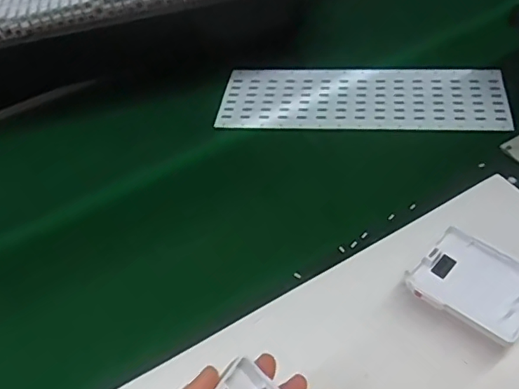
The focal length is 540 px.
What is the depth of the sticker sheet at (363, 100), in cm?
63.0
